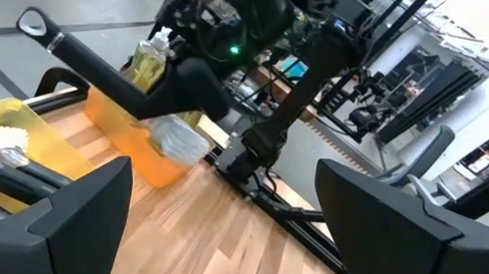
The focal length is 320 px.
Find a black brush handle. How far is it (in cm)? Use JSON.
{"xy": [13, 182], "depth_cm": 38.5}
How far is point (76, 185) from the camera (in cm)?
8.1
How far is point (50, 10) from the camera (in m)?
2.741
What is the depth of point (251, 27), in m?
0.342
